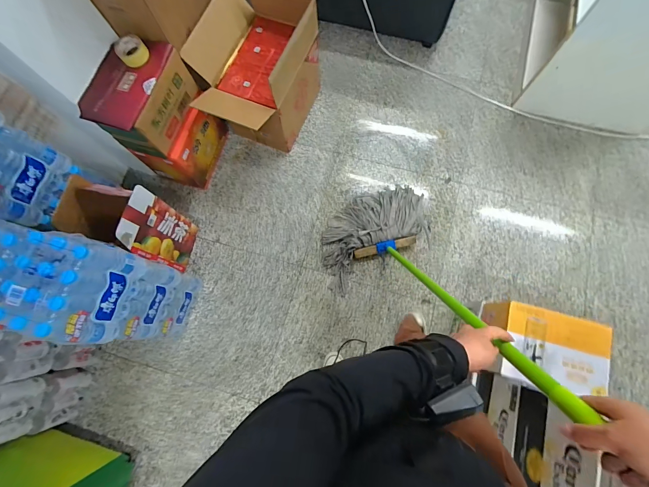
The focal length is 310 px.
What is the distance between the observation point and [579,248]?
1.42 m

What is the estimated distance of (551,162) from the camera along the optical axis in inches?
60.29

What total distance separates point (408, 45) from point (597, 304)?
157.1cm

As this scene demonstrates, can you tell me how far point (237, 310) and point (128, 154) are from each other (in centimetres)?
92.8

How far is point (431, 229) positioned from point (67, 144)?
1.55 m

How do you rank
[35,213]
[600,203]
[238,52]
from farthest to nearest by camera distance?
[600,203], [238,52], [35,213]

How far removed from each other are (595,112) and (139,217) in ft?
6.58

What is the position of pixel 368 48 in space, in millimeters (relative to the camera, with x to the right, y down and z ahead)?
(242, -1080, 1731)

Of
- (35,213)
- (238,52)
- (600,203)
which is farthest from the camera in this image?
(600,203)

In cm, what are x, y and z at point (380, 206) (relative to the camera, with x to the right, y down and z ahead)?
(25.8, -17.0, 145.1)

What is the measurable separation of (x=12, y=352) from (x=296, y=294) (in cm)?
95.8

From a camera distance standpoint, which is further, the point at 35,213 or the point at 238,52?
the point at 238,52

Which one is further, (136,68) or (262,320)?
(262,320)

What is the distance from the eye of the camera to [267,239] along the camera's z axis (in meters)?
1.46

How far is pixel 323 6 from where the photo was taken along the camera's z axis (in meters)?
1.75

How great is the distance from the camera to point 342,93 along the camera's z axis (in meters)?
1.65

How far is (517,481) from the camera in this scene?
433mm

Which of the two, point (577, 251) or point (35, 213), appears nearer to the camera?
point (35, 213)

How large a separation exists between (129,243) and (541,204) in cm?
173.7

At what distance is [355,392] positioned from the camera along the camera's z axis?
31.2 centimetres

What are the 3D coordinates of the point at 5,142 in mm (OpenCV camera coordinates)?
(-924, -292, 905)

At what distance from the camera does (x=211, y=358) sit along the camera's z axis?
1354 millimetres

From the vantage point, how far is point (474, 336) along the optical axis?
1.560 feet
